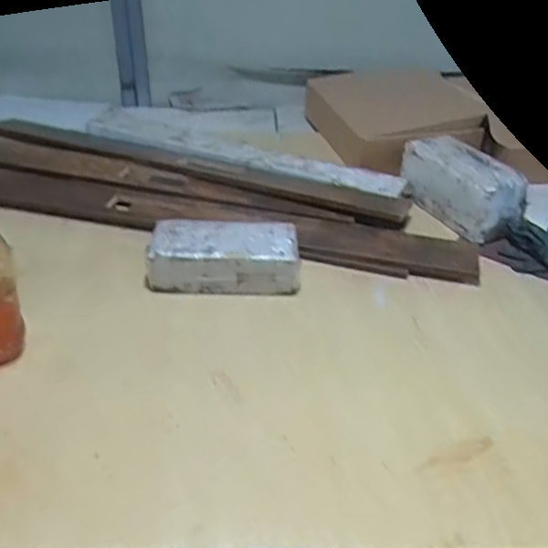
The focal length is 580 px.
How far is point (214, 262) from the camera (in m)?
0.798
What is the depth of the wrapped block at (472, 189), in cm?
99.9
